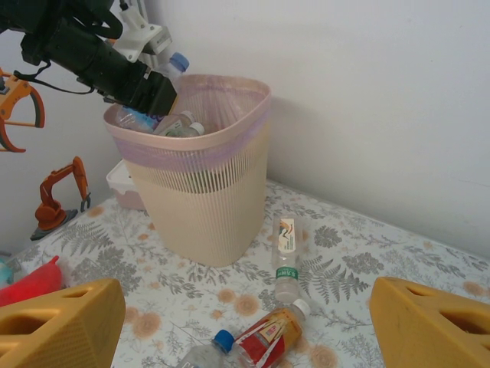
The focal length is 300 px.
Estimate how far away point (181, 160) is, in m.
0.412
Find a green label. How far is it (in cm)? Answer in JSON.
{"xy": [283, 271], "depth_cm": 53.0}
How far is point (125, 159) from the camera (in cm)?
47.3
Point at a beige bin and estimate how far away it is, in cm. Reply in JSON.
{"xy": [201, 184], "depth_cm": 44.7}
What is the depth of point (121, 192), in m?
0.724
